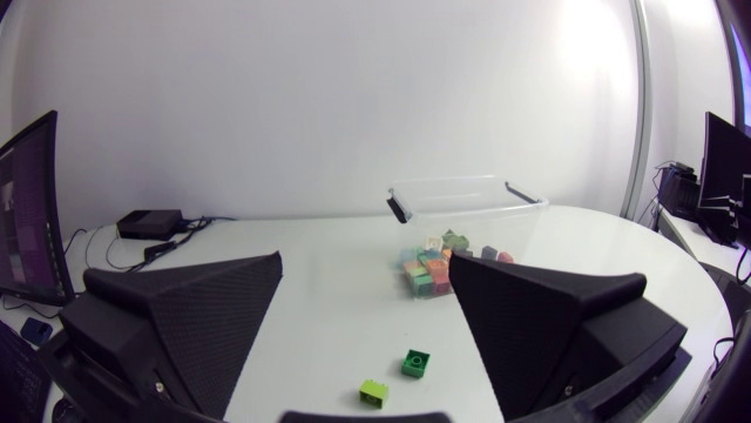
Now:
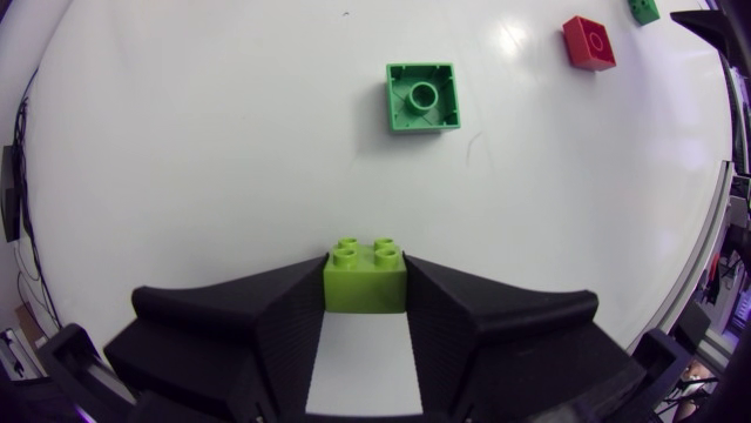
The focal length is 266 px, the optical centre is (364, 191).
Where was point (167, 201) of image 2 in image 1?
hidden
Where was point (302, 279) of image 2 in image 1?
on the gripper
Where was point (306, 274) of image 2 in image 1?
on the gripper
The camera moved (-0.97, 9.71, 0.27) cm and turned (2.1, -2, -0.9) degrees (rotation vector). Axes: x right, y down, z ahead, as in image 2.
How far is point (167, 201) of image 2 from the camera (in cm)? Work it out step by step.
Same point in image 1: hidden, so can't triangulate
Depth by eye ≈ 15.6 cm
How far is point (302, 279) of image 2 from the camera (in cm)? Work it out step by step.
Same point in image 1: it moves with the camera, so can't triangulate
Depth by eye ≈ 6.9 cm
